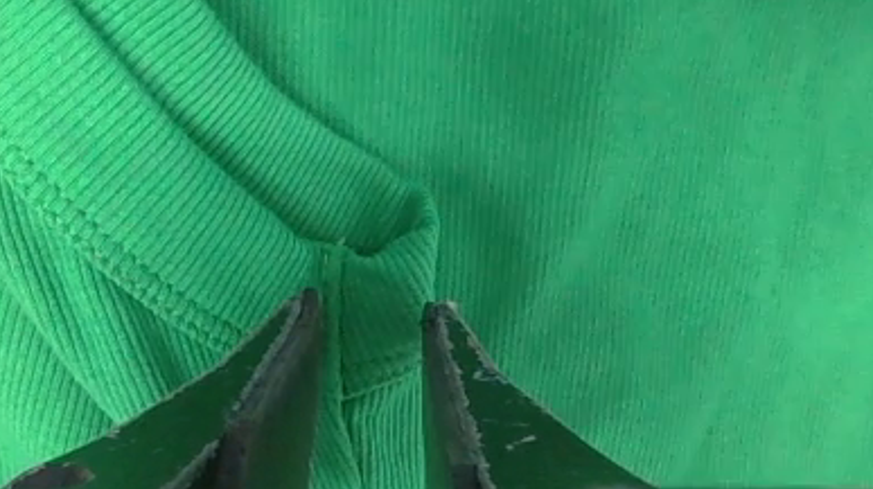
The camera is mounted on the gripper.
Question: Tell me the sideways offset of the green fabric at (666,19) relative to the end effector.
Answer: Right 5.2cm

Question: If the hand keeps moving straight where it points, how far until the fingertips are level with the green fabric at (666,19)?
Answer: 4.8cm

